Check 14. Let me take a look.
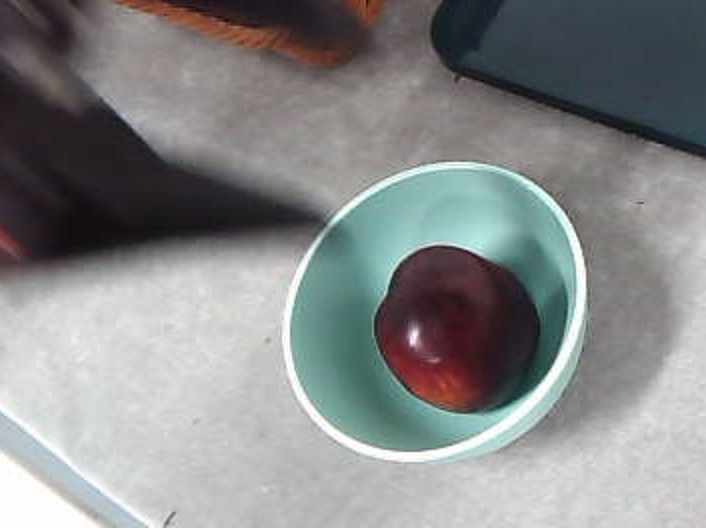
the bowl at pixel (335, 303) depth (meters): 0.379
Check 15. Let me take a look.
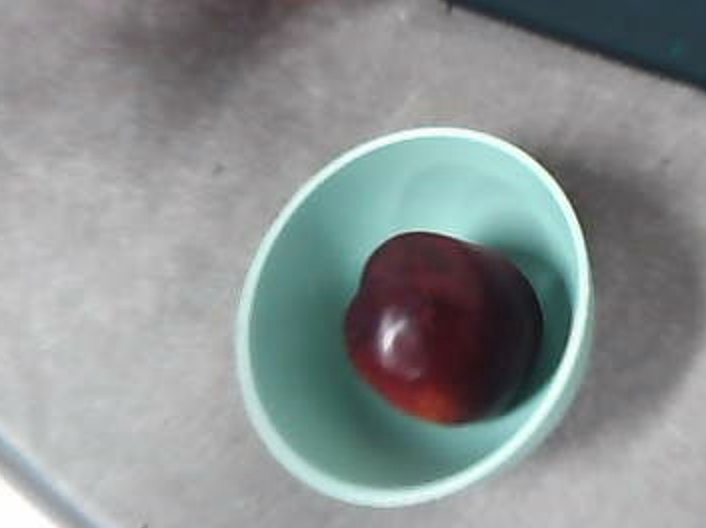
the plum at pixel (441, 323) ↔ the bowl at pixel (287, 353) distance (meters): 0.077
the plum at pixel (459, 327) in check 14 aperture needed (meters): 0.063
